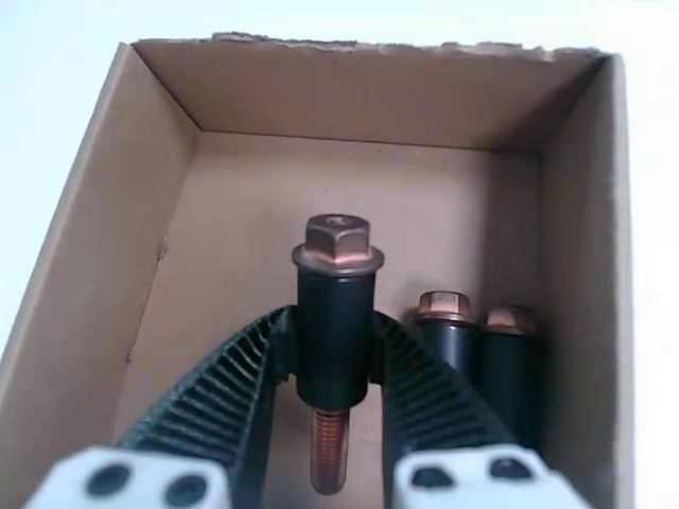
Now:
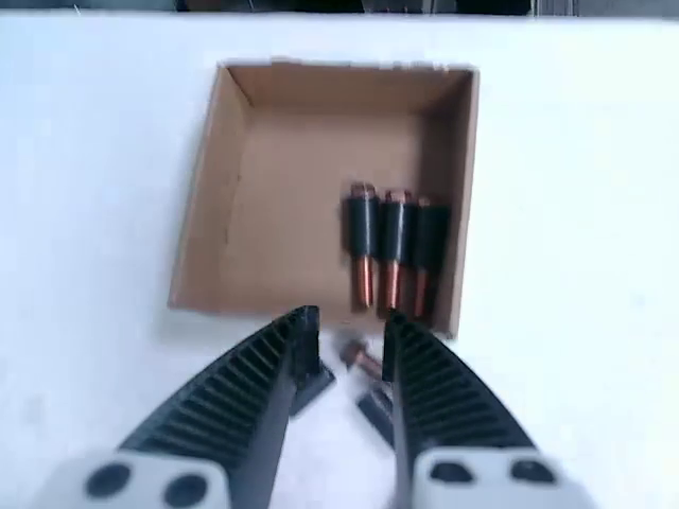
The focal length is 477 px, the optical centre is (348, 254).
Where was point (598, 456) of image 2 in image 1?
out of view
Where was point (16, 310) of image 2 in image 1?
out of view
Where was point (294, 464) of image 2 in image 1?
out of view
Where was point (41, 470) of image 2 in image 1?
out of view
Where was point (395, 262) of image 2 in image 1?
hidden
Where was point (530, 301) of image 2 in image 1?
out of view
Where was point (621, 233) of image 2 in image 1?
out of view
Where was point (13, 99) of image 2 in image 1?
out of view
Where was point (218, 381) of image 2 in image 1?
on the gripper
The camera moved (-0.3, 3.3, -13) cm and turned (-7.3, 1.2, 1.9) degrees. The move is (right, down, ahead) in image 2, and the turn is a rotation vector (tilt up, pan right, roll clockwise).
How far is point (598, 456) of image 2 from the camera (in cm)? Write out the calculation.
In image 1: out of view, so can't triangulate
Estimated depth ≈ 25.6 cm
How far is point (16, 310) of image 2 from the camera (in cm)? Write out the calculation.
In image 1: out of view, so can't triangulate
Estimated depth ≈ 32.2 cm
